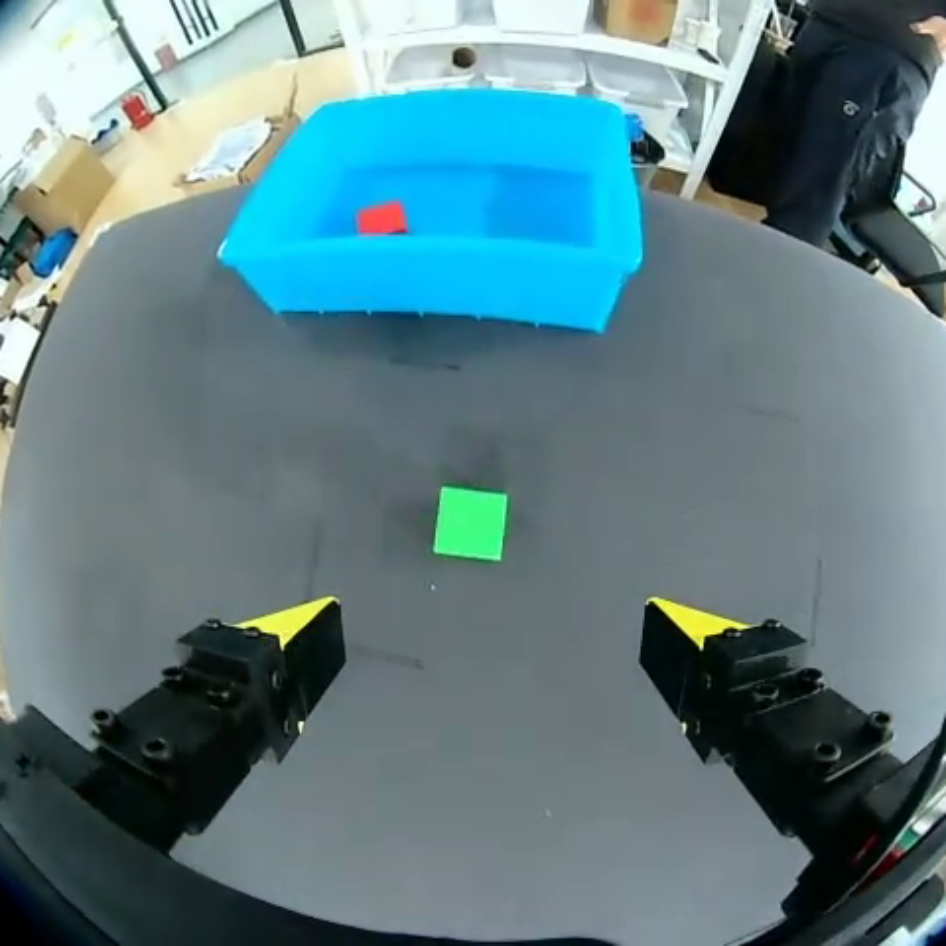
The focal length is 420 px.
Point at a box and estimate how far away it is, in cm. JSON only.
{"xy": [438, 286], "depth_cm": 20.4}
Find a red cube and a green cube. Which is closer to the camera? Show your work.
Red cube: pixel (381, 219), depth ≈ 21.7 cm
Green cube: pixel (472, 521), depth ≈ 17.7 cm
Depths: 17.7 < 21.7
Answer: green cube
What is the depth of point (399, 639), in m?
0.191
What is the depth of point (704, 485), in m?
0.210
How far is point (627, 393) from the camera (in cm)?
22.2
